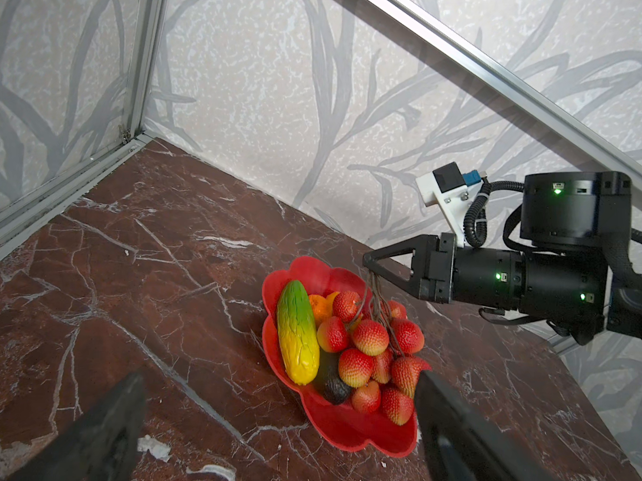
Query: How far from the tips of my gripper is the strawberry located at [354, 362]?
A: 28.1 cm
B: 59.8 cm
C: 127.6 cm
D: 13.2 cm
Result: A
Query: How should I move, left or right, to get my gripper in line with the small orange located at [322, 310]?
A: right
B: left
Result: A
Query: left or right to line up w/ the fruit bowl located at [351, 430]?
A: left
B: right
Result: B
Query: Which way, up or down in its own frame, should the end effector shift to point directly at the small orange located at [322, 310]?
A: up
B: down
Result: B
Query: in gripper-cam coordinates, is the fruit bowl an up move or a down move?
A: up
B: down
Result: B
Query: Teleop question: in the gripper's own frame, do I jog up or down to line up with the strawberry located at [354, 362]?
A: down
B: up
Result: A
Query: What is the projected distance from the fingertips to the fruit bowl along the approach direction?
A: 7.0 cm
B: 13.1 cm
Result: B
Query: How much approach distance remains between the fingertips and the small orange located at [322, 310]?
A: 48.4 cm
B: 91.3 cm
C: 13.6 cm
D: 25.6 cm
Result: D
